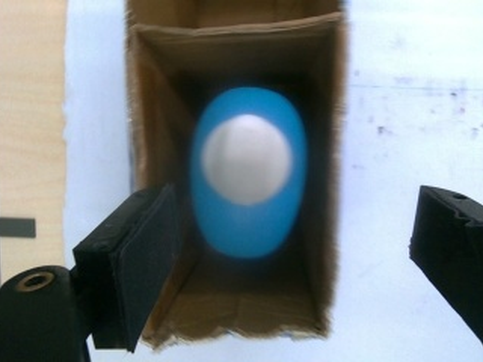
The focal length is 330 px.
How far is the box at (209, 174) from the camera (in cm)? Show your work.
Real size: about 9.5 cm
Endpoints: (138, 174), (337, 174)
Size in the image = 337 - 138 = 199 px
Depth = focal length * real size / size in the image = 330 * 9.5 / 199 = 15.8 cm
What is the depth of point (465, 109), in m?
0.309
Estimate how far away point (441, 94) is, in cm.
30.8
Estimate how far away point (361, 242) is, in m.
0.320
